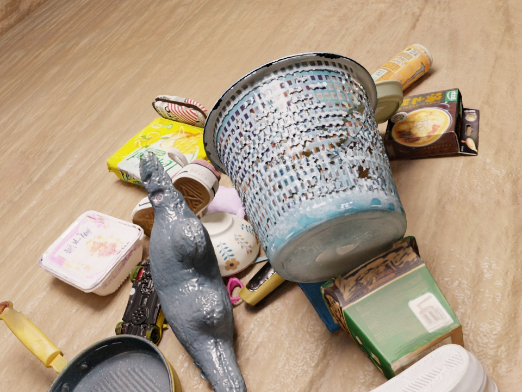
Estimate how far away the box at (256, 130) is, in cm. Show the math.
Endpoints: (259, 95), (259, 173)
Real size ≈ 14.4 cm
Size in pixels = 173 − 95 = 78 px
Focal length ≈ 500 px
Depth = focal length × real size ÷ size in pixels = 500 × 14.4 ÷ 78 = 92.3 cm
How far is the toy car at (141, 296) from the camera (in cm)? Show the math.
Endpoints: (147, 259), (127, 334)
Real size ≈ 11.3 cm
Size in pixels = √((147 − 127)² + (334 − 259)²) = 78 px
Depth = focal length × real size ÷ size in pixels = 500 × 11.3 ÷ 78 = 72.4 cm
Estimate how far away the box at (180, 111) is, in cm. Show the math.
Endpoints: (152, 102), (207, 116)
Real size ≈ 11.7 cm
Size in pixels = √((207 − 152)² + (116 − 102)²) = 57 px
Depth = focal length × real size ÷ size in pixels = 500 × 11.7 ÷ 57 = 102.6 cm
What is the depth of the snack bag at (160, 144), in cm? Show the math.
Endpoints: (116, 175), (202, 128)
Real size ≈ 19.2 cm
Size in pixels = √((202 − 116)² + (175 − 128)²) = 98 px
Depth = focal length × real size ÷ size in pixels = 500 × 19.2 ÷ 98 = 98.0 cm
